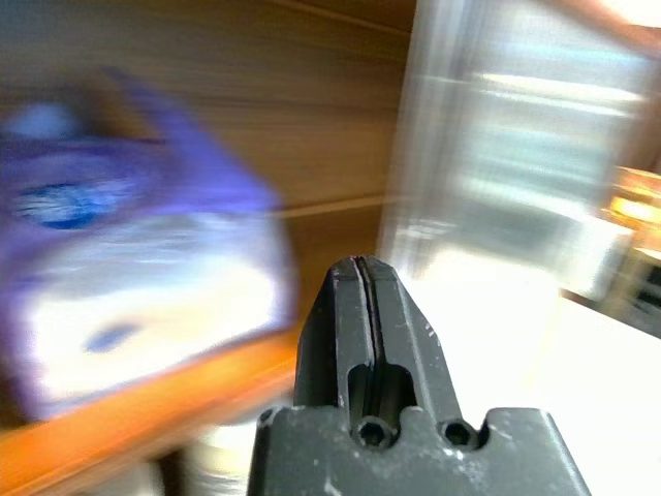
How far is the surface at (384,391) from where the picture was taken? 7.0 centimeters
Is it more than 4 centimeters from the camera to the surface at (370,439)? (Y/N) Y
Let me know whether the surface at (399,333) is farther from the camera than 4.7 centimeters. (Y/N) Y
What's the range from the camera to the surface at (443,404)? 6.5 centimeters
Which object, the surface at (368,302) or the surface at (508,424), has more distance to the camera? the surface at (368,302)
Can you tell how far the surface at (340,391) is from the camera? 6.4 centimeters
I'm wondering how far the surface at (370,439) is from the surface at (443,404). 1.3 centimeters
